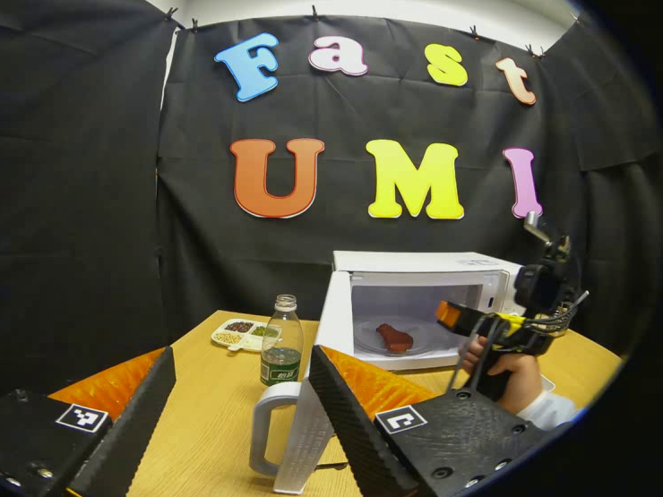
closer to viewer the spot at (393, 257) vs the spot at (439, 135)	the spot at (393, 257)
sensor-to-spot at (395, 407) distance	3.6 in
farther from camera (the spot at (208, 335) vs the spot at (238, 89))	the spot at (238, 89)
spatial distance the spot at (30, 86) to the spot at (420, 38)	57.5 in
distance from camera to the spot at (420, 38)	34.5 in
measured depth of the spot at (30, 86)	12.6 in
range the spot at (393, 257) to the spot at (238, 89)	33.8 in
